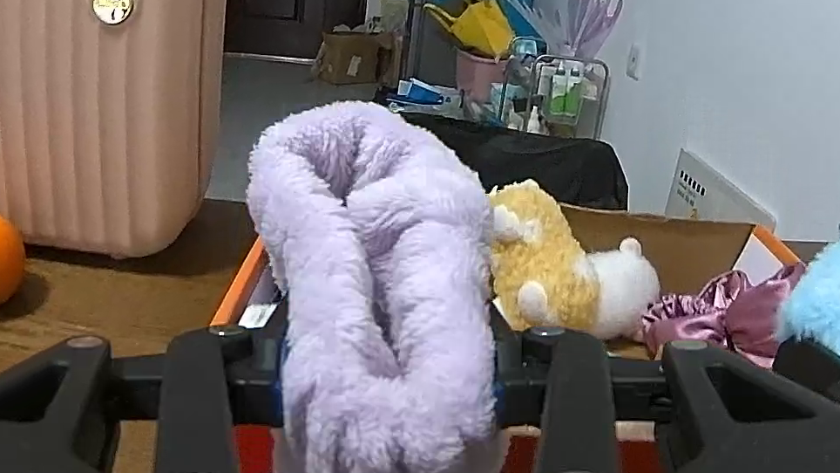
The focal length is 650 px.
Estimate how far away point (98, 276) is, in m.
0.390
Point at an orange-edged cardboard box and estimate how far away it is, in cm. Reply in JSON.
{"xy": [690, 252], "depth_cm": 42.1}
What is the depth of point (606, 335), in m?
0.363
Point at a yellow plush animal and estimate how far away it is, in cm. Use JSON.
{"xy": [545, 280], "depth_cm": 34.8}
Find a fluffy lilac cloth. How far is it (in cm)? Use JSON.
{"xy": [371, 221], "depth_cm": 12.9}
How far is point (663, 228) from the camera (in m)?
0.416
